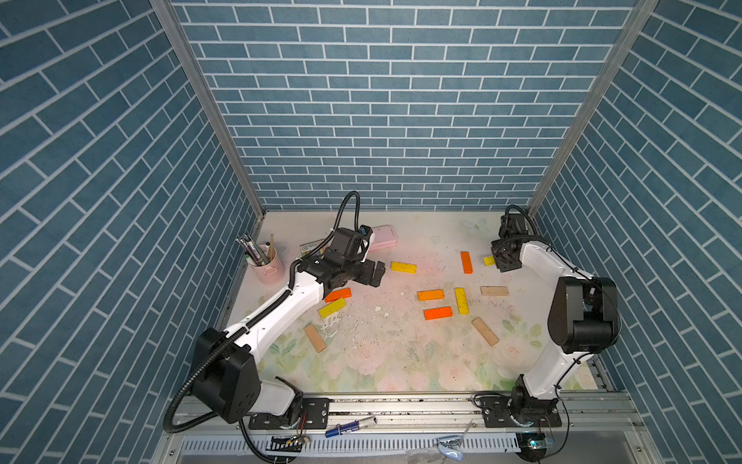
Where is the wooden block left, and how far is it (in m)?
(317, 342), 0.877 m
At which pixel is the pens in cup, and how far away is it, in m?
(257, 256), 0.943 m
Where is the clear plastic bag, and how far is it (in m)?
(452, 446), 0.697 m
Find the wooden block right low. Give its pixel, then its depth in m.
(490, 337), 0.884 m
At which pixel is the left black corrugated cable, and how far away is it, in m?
(248, 439), 0.707 m
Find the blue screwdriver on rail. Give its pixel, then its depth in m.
(346, 427), 0.717 m
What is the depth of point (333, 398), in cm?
78.7
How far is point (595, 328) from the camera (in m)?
0.503
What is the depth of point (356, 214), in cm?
73.0
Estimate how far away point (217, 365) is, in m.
0.459
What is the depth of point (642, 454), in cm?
70.6
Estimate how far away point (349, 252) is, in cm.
64.6
